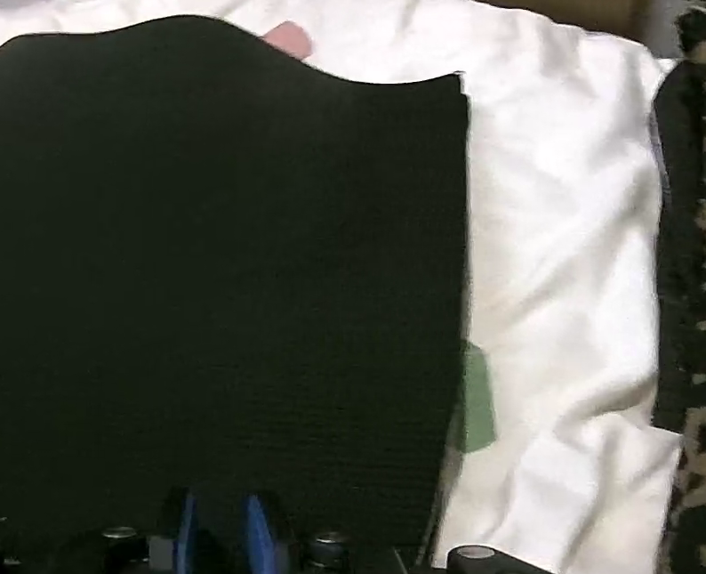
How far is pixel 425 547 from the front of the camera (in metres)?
0.168

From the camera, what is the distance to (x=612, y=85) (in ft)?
1.089

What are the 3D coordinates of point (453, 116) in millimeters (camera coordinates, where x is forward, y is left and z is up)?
(296, -47, 78)

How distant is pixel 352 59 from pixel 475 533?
27.0 cm

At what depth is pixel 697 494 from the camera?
179mm

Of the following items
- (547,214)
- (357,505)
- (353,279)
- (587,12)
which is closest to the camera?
(357,505)

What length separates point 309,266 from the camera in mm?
227

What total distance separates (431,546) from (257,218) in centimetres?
13.1

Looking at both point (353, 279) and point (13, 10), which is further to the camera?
point (13, 10)

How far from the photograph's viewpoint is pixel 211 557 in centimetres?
15.5

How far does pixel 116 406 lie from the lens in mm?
193

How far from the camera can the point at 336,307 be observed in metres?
0.214

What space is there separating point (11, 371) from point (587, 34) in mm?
369

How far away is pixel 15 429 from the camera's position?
18.8 centimetres

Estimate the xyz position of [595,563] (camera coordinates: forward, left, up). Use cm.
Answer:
(17.7, -7.6, -7.9)

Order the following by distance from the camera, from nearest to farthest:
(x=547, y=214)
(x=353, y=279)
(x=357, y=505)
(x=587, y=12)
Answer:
1. (x=357, y=505)
2. (x=353, y=279)
3. (x=547, y=214)
4. (x=587, y=12)

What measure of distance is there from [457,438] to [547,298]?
69mm

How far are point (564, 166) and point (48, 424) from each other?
0.240m

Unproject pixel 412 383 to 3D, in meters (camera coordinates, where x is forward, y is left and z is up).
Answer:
(0.194, -0.018, -0.028)

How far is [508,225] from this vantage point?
0.881ft

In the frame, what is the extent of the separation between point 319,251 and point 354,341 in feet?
0.136

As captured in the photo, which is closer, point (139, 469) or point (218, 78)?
point (139, 469)

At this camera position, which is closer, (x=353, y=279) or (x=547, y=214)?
(x=353, y=279)
